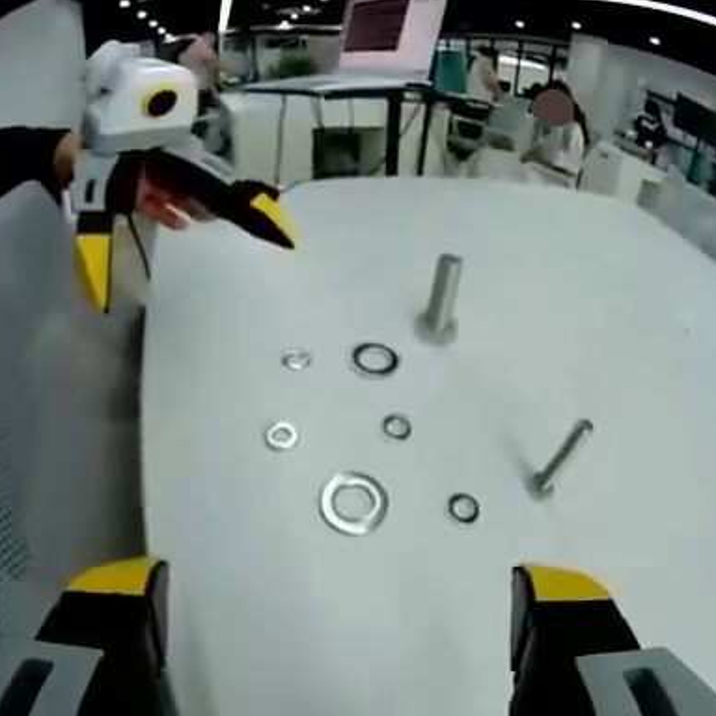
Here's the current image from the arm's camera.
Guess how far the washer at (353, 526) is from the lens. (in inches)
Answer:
7.8 in
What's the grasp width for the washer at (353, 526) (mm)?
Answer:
36 mm
